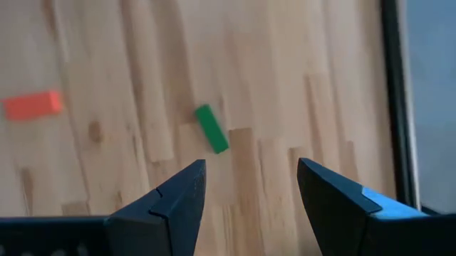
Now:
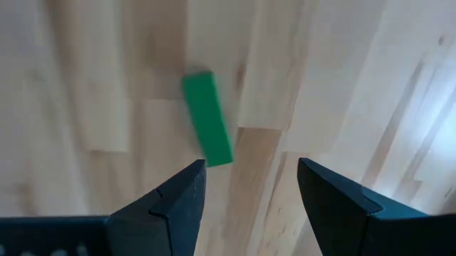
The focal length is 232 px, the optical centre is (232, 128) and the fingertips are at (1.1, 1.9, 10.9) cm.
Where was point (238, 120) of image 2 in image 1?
[227, 126]
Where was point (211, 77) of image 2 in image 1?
[209, 106]
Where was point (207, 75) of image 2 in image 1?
[206, 105]
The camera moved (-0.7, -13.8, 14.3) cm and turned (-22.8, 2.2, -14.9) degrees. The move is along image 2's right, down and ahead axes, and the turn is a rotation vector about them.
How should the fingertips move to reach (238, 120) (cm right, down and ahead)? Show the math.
Match in image 1: (227, 126)
Lens distortion: small
With the camera's turn undone = (227, 126) rotated by (22.8, -2.2, 14.9) degrees = (231, 27)
Disparity in y = 27 - 120 = -93 px
Pixels from centre = 27 - 128 = -101 px
Depth = (focal length × move down - pixels from centre × move ahead) / disparity = (232 × (-13.8) - (-101) × 14.3) / (-93) = (-3201.6 - (-1444.3)) / (-93) = -1757.3 / (-93) = 18.9 cm
Right of the camera = (x - centre x) × depth / focal length = (238 - 232) × 18.9 / 232 = 0.5 cm
Down from the camera = (y - centre y) × depth / focal length = (120 - 128) × 18.9 / 232 = -0.7 cm
Offset = (right, down, depth) - fingertips = (0.5, -0.7, 18.9) - (1.1, 1.9, 10.9) = (-0.6, -2.6, 8.0) cm
Between the fingers? no
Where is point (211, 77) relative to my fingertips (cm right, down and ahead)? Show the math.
Match in image 1: (209, 106)
Lens distortion: small
With the camera's turn undone = (209, 106) rotated by (22.8, -2.2, 14.9) degrees = (217, -3)
Disparity in y = -3 - 77 = -80 px
Pixels from centre = -3 - 128 = -131 px
Depth = (focal length × move down - pixels from centre × move ahead) / disparity = (232 × (-13.8) - (-131) × 14.3) / (-80) = (-3201.6 - (-1873.3)) / (-80) = -1328.3 / (-80) = 16.6 cm
Right of the camera = (x - centre x) × depth / focal length = (211 - 232) × 16.6 / 232 = -1.5 cm
Down from the camera = (y - centre y) × depth / focal length = (77 - 128) × 16.6 / 232 = -3.6 cm
Offset = (right, down, depth) - fingertips = (-1.5, -3.6, 16.6) - (1.1, 1.9, 10.9) = (-2.6, -5.5, 5.7) cm
Between the fingers? no
